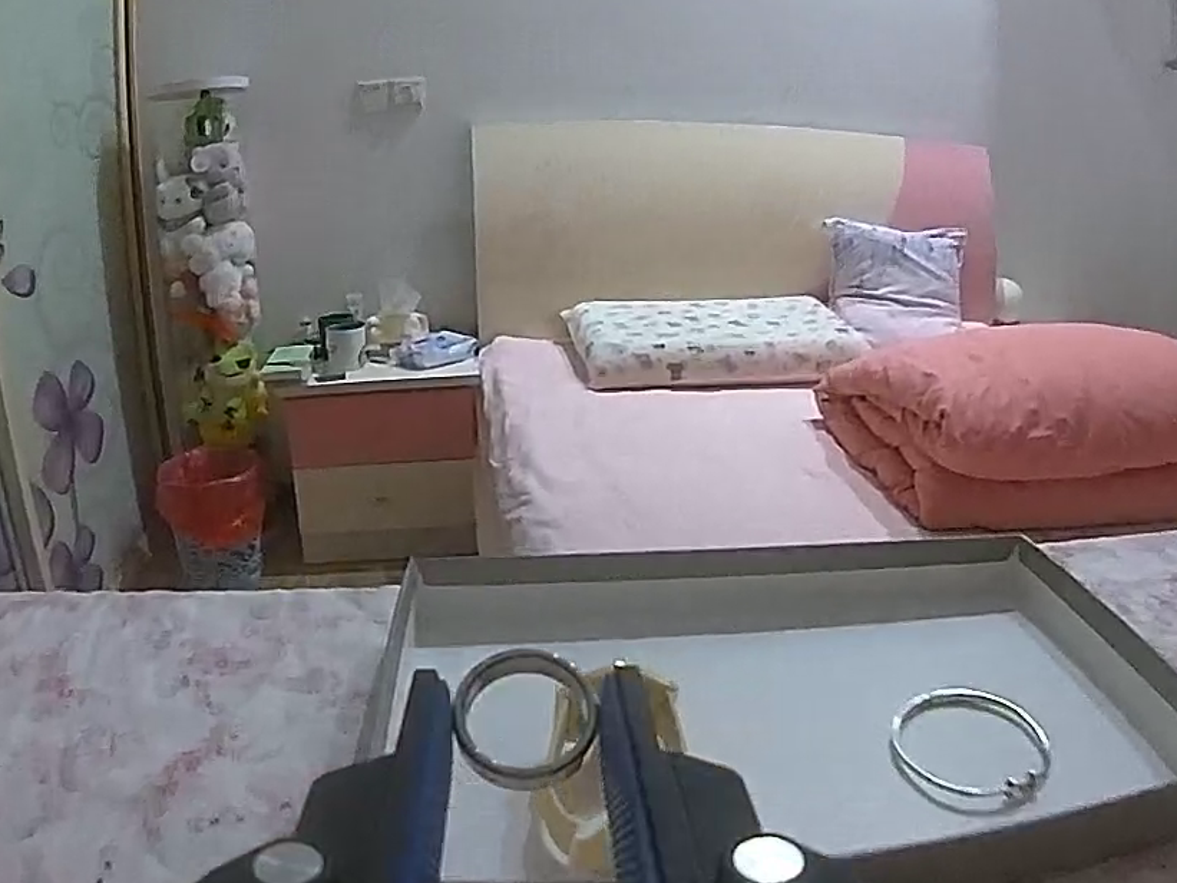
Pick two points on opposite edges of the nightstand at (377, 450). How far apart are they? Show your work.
Real size ≈ 46.3 cm
Endpoints: (373, 364), (384, 559)
Size in pixels = sqrt((384 - 373)^2 + (559 - 364)^2) = 195 px
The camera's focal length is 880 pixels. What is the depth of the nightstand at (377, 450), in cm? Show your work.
Depth = focal length * real size / size in pixels = 880 * 46.3 / 195 = 208.9 cm
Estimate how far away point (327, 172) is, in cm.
209.4
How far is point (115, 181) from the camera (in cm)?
192.4
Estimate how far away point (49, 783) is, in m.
0.300
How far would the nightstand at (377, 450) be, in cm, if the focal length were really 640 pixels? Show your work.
Depth = focal length * real size / size in pixels = 640 * 46.3 / 195 = 152.0 cm
